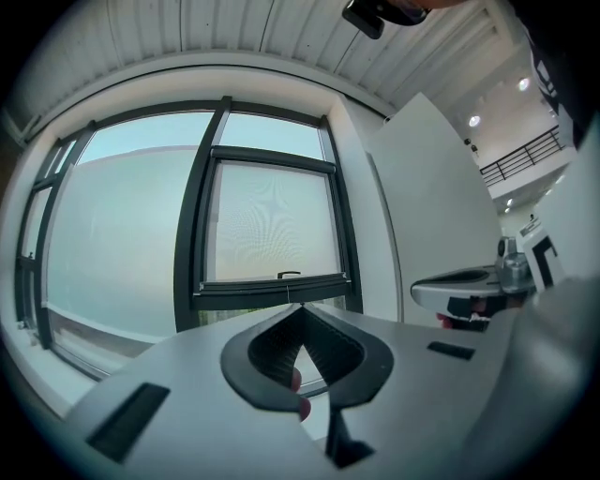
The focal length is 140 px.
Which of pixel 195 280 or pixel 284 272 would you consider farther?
pixel 284 272

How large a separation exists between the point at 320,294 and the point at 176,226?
83.9cm

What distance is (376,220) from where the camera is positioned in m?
0.685

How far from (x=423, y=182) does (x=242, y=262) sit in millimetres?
909

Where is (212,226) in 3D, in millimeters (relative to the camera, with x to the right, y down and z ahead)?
(-481, -58, 699)

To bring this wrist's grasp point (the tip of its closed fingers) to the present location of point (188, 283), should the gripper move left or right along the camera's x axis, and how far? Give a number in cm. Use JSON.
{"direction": "left", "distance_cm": 49.7}

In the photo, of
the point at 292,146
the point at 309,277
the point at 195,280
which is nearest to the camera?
the point at 195,280

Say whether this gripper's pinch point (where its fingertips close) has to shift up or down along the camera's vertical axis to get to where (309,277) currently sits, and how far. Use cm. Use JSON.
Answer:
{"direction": "down", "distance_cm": 16.8}

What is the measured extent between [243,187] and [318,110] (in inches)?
42.82

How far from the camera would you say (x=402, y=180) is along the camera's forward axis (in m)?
0.526

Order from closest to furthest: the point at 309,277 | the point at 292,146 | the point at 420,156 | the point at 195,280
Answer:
1. the point at 420,156
2. the point at 195,280
3. the point at 309,277
4. the point at 292,146

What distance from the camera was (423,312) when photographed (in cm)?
41.1

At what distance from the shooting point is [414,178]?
470mm

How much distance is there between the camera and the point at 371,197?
28.03 inches

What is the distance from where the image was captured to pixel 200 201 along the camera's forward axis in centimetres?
63.3

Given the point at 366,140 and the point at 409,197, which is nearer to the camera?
the point at 409,197

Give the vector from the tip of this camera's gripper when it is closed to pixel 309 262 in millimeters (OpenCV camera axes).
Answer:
(48, 103, 729)

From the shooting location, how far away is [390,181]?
23.34 inches

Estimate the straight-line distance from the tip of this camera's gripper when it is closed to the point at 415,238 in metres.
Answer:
0.587

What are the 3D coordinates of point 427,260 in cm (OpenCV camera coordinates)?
(47.8, 8.8, 42.7)

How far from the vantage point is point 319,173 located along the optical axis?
39.67 inches

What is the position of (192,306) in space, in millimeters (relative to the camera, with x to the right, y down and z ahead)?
(-490, 315, 514)

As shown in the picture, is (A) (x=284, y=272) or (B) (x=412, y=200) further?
(A) (x=284, y=272)

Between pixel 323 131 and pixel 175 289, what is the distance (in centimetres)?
157.9

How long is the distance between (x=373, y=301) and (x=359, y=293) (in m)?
0.107

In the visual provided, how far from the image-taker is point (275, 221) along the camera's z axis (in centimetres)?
83.1

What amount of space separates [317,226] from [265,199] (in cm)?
37.3
